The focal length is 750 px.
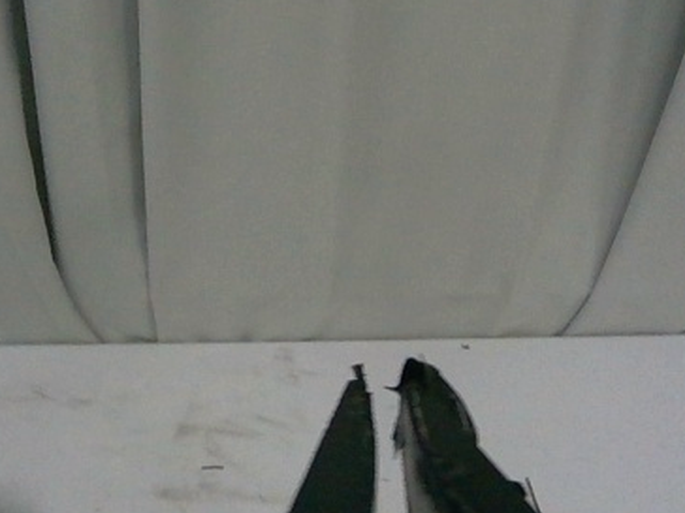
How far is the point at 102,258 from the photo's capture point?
54.0 centimetres

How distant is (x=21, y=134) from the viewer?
46.6cm

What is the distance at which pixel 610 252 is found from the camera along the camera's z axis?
1.850 ft

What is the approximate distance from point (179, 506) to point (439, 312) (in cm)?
24.7

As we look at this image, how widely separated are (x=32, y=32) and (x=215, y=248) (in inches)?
7.61

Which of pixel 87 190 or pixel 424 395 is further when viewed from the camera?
pixel 87 190

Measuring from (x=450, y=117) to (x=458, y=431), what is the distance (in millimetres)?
414

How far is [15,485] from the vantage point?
478mm

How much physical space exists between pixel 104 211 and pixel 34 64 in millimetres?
113

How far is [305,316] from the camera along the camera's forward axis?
0.595m

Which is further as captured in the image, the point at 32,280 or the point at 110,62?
the point at 32,280

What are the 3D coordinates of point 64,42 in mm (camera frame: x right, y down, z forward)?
(-165, -128, 431)

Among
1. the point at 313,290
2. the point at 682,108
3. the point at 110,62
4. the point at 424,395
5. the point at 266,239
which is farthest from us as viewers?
the point at 313,290

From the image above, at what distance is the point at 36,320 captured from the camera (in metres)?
0.579

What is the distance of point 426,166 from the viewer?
0.506 meters

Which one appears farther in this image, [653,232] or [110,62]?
[653,232]

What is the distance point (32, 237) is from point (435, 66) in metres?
0.299

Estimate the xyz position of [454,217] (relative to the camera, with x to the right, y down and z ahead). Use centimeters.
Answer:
(7.8, -2.8, 53.4)

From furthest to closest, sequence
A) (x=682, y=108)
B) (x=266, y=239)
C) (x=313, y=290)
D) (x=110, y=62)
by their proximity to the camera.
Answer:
(x=313, y=290) → (x=266, y=239) → (x=682, y=108) → (x=110, y=62)

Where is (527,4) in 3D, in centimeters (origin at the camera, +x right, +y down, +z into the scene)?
(10.9, -14.9, 44.4)

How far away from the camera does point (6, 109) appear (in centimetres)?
45.2

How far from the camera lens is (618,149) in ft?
1.686

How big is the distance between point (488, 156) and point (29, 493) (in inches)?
14.61
